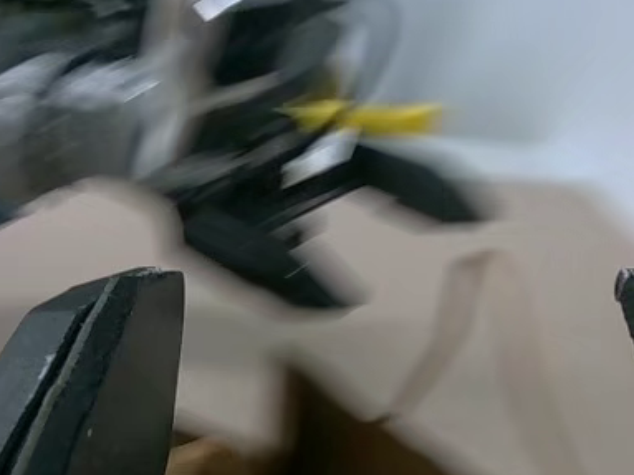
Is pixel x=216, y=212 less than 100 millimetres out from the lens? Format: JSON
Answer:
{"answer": false}
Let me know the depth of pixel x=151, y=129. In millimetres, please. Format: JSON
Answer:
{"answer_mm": 243}
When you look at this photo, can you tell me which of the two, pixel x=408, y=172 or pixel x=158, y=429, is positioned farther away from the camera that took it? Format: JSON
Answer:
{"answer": "pixel x=408, y=172"}
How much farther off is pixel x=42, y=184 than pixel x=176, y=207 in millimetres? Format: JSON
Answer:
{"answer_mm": 45}
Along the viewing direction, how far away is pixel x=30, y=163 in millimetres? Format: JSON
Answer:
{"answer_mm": 292}
